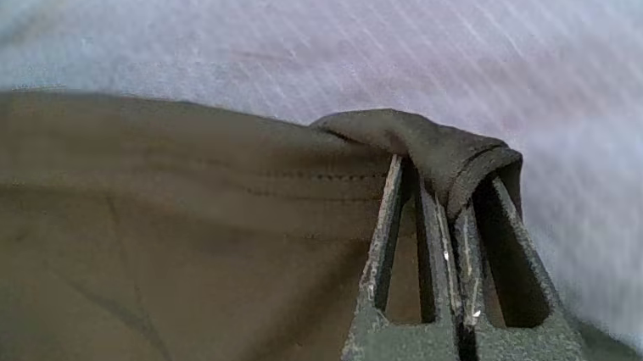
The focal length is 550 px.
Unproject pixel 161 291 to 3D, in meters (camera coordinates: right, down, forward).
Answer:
(-0.064, 0.045, 0.238)

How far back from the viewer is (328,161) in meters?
0.19

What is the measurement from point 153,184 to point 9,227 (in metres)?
0.09

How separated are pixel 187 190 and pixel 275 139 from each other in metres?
0.05

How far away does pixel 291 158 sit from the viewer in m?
0.19

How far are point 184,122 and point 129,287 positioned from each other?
3.13 inches

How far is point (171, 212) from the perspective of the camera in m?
0.23

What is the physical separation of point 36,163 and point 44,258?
0.145 ft

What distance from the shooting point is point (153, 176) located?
0.23m

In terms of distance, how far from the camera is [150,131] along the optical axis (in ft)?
0.74

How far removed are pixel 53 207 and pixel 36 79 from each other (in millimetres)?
79

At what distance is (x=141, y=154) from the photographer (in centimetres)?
23.3

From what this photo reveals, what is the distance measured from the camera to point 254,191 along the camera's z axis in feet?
0.68

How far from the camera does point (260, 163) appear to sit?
202 millimetres

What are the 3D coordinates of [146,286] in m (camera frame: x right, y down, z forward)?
(-0.072, 0.044, 0.242)

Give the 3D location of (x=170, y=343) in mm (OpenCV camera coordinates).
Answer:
(-59, 65, 233)

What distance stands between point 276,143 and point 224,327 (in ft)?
0.25

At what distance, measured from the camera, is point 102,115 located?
0.790 ft
